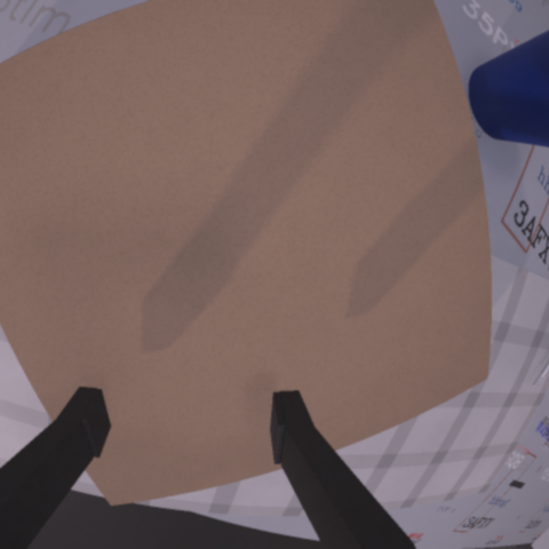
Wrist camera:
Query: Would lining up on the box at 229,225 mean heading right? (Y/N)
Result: Y
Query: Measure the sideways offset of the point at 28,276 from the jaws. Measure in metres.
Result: Should be 0.06 m left.
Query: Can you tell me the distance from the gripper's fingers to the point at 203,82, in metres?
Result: Looks like 0.12 m.
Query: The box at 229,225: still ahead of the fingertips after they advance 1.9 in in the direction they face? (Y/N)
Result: N
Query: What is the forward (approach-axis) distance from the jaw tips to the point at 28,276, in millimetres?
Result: 18 mm forward.
